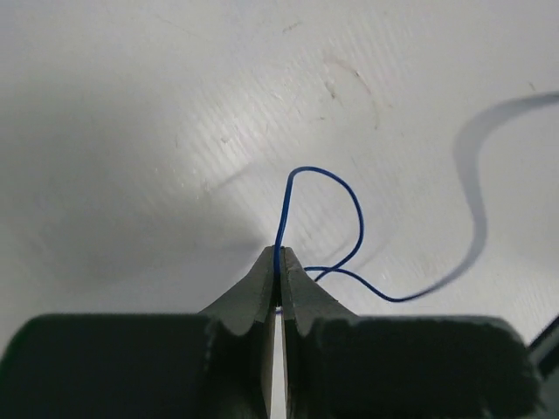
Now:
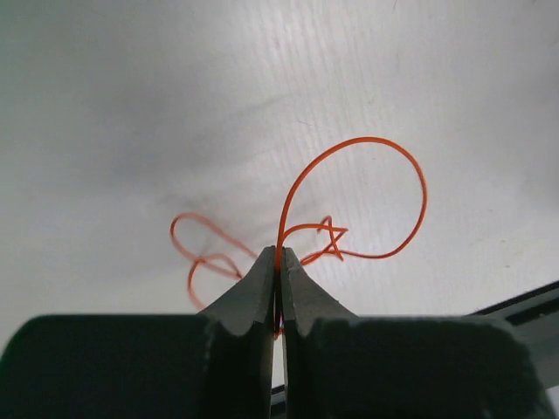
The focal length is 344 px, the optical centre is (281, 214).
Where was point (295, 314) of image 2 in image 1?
on the gripper
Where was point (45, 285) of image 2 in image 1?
out of view
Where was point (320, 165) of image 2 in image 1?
hidden
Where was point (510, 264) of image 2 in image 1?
hidden
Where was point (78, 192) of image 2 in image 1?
out of view
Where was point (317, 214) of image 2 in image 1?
hidden
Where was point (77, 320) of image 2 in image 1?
on the gripper
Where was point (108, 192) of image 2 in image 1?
out of view
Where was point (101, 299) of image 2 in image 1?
out of view
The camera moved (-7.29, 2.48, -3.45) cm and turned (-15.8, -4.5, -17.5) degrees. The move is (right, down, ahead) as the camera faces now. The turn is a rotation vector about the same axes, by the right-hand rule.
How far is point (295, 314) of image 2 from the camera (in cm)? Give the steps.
In image 1: it moves with the camera, so can't triangulate
Depth ~ 7.6 cm
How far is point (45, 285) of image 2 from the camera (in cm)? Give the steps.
In image 1: out of view, so can't triangulate
Depth ~ 20.5 cm
